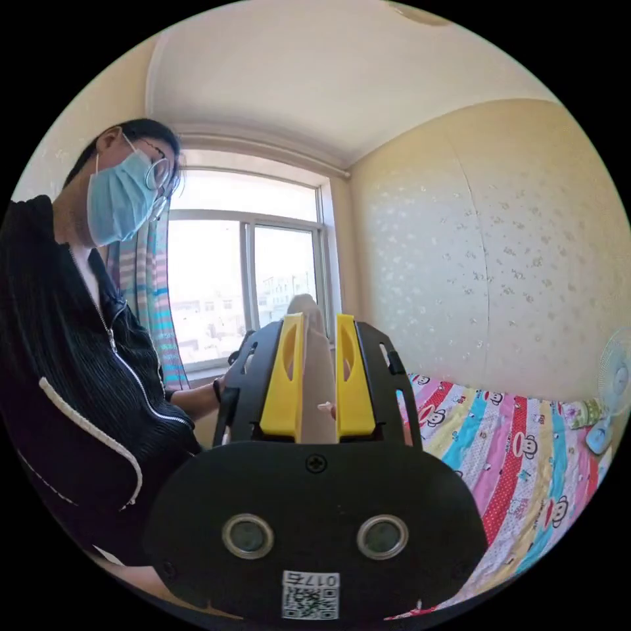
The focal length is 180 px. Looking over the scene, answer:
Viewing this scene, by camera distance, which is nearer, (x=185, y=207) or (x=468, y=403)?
(x=468, y=403)

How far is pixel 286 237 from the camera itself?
1706 mm

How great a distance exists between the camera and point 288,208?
1.729 m

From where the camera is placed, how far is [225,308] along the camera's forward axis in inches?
55.77

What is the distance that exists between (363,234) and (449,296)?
1087 millimetres

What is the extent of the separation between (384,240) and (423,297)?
2.154 feet

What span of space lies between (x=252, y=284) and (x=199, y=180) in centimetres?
118.0

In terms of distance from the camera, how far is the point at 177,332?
1200mm

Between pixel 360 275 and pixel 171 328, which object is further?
pixel 360 275

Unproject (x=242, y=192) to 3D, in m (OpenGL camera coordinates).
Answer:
(-0.696, 1.254, -1.460)

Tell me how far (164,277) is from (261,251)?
0.876m

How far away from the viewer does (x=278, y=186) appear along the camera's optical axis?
1.657m

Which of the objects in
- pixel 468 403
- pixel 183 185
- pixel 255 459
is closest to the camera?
pixel 255 459

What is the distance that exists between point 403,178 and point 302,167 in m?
1.020

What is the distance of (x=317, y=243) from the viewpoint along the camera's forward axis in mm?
1870

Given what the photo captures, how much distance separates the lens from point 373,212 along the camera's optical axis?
63.98 inches

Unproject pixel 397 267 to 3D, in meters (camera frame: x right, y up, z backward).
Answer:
(0.760, 0.483, -1.519)

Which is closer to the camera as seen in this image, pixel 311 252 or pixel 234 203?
pixel 234 203

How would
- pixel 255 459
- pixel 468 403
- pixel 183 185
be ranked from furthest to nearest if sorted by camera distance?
pixel 183 185
pixel 468 403
pixel 255 459

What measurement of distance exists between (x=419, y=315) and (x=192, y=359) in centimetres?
191.4

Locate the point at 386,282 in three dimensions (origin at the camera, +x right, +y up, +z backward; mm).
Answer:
(688, 365, -1647)

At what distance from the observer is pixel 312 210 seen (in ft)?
6.148

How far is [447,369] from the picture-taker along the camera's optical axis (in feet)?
3.968
